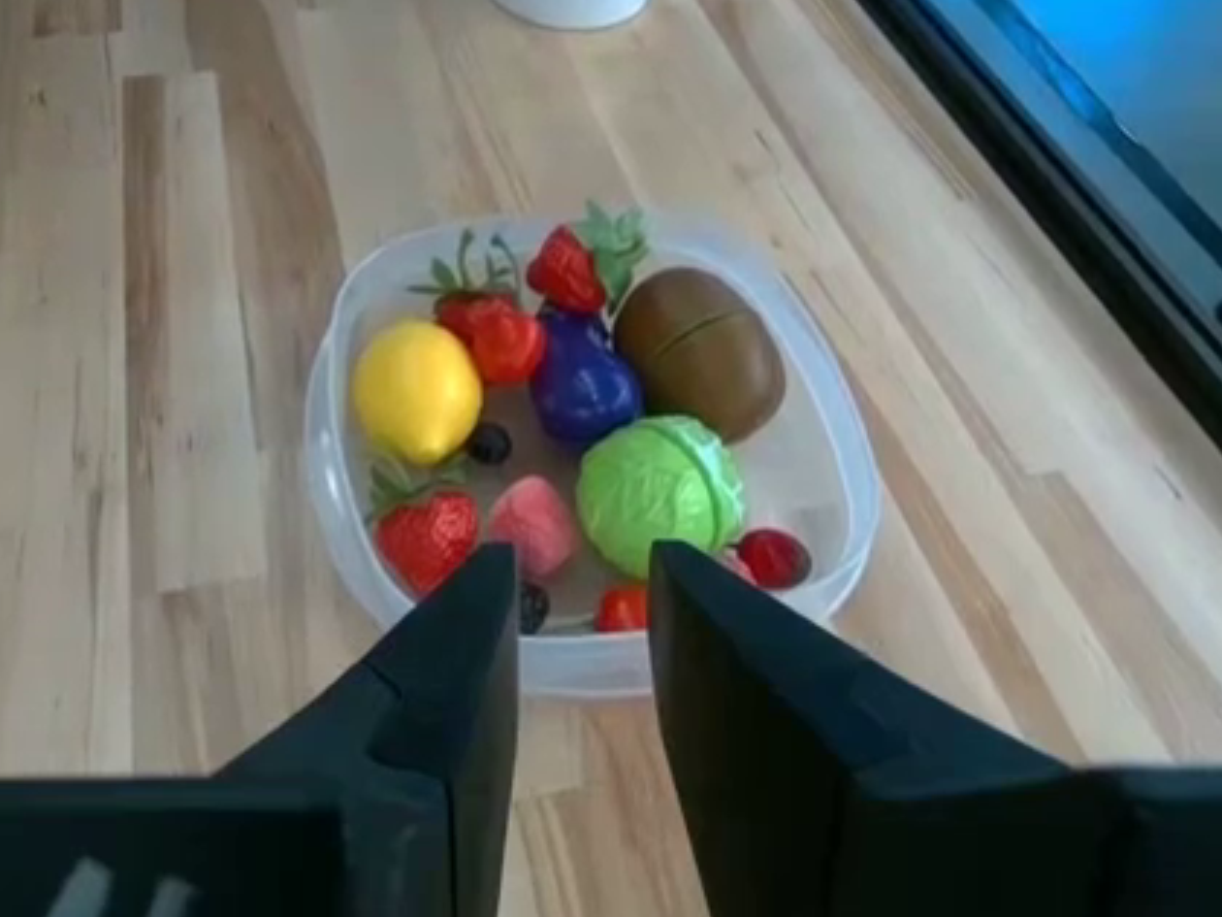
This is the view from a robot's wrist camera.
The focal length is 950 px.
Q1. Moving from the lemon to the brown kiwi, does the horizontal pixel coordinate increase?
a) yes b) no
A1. a

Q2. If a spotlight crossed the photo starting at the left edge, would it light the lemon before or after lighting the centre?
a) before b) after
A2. a

